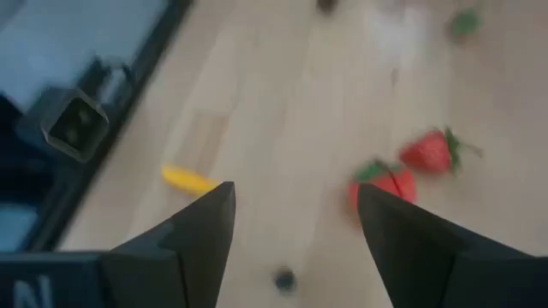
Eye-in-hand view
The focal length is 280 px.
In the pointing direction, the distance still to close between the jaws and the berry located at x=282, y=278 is 2.5 in.
